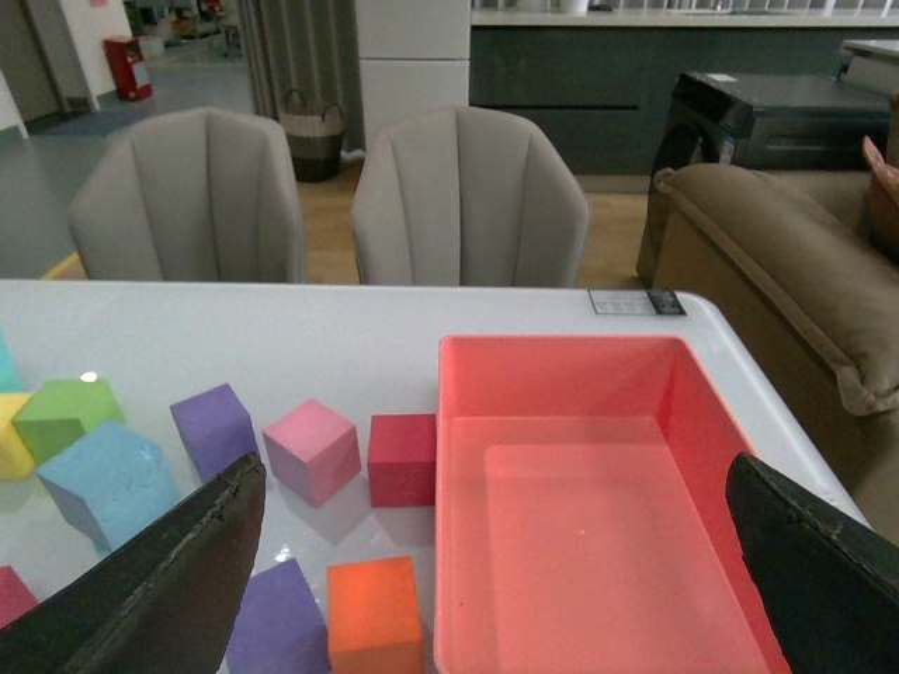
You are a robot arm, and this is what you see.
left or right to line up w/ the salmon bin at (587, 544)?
right

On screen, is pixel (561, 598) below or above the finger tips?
below

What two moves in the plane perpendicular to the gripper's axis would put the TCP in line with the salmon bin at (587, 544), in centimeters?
right: 11.2 centimeters and down: 32.8 centimeters

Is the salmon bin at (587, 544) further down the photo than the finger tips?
yes

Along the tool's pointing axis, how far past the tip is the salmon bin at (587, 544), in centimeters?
26.0 centimeters

